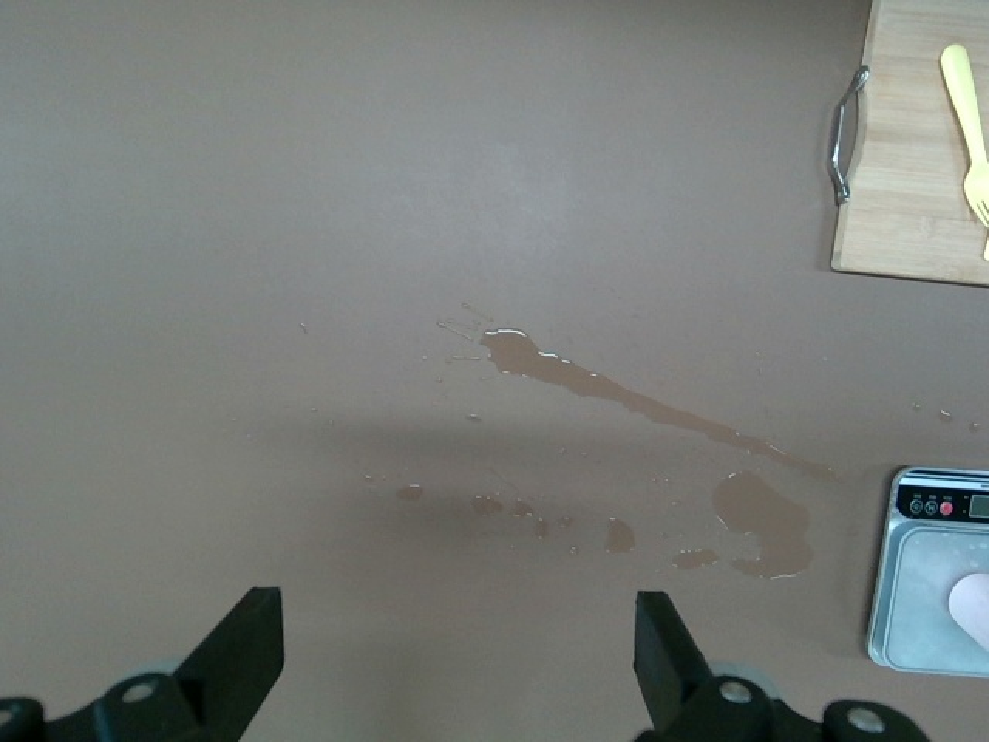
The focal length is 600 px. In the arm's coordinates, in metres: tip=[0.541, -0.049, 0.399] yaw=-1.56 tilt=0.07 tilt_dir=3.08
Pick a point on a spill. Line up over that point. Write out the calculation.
Spill: at (649, 411)
Going straight down, the gripper lands at: (490, 376)
Error right in the image ≈ 0.152 m
Error up in the image ≈ -0.037 m
Image right, in the arm's axes = (cos(yaw), sin(yaw)) = (cos(-1.56), sin(-1.56)) = (0.011, -1.000)
Image up, in the arm's axes = (-sin(yaw), cos(yaw)) = (1.000, 0.011)
Move = error right · image right + error up · image up = 0.152 · (0.011, -1.000) + (-0.037) · (1.000, 0.011) = (-0.035, -0.152) m
New position = tip + move = (0.541, -0.049) + (-0.035, -0.152) = (0.506, -0.201) m
Distance to move = √((-0.035)² + (-0.152)²) = 0.156 m
Already lined up (within 0.02 m)? 0.156 ≥ 0.02, so no
